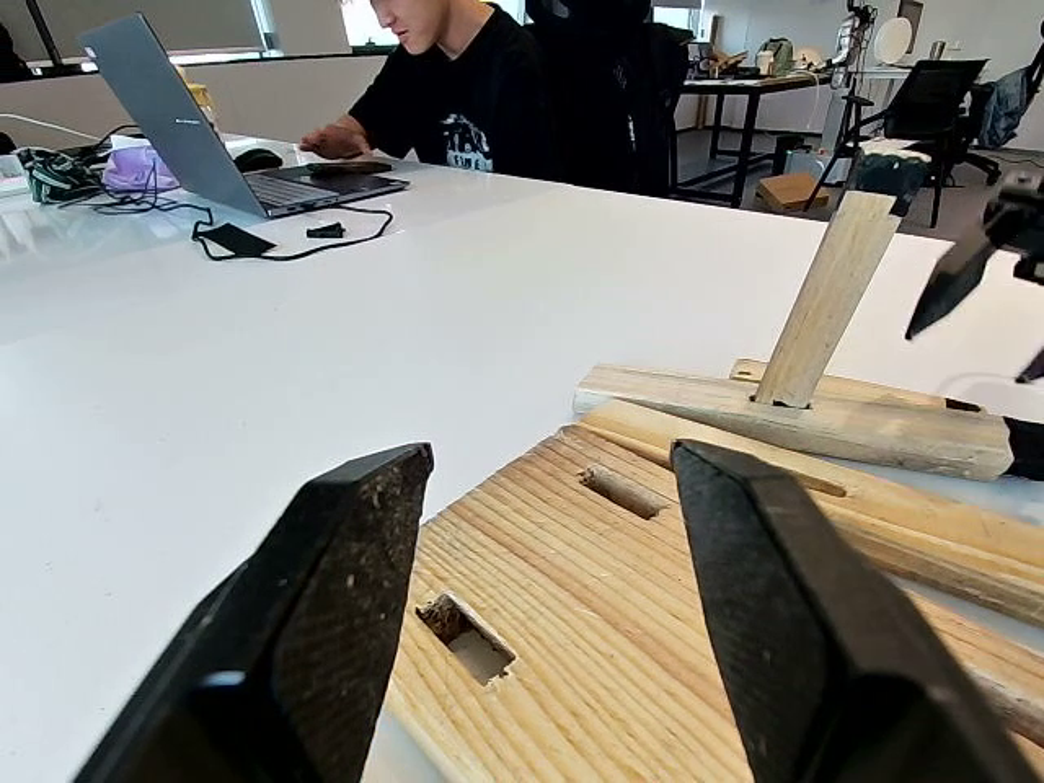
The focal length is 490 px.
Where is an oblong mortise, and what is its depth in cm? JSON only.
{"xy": [477, 651], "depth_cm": 16.4}
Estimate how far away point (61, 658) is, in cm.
19.3
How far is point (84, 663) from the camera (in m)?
0.191
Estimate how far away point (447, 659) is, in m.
0.162
